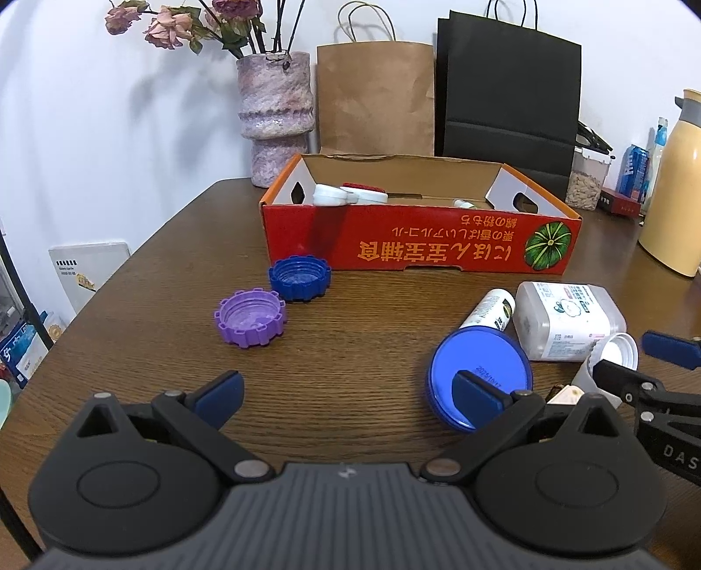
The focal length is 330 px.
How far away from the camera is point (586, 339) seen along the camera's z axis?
0.187m

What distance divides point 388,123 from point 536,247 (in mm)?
336

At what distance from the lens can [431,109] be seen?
47.8cm

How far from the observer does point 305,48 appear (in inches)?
18.98

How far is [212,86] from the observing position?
1.722 ft

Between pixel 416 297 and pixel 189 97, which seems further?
pixel 189 97

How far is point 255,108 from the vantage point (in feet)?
1.460

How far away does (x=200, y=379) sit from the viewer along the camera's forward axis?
20.7cm

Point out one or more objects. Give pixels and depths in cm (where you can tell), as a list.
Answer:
- purple cap [250, 317]: 24.1 cm
- big blue lid [480, 373]
- dark blue cap [299, 279]: 28.1 cm
- wooden table [351, 333]: 24.6 cm
- red cardboard box [421, 237]: 29.1 cm

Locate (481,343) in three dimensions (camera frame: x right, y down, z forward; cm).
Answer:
(8.1, 3.1, 18.6)

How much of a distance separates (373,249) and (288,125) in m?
0.305

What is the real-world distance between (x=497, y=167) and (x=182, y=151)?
632mm

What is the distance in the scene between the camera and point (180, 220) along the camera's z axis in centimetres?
44.4

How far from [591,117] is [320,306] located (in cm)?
71.5

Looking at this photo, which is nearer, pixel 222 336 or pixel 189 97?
pixel 222 336

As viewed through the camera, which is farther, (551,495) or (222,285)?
(222,285)

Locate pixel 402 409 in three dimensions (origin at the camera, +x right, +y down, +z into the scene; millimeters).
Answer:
(33, 72, 190)

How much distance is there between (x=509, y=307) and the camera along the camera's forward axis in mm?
229
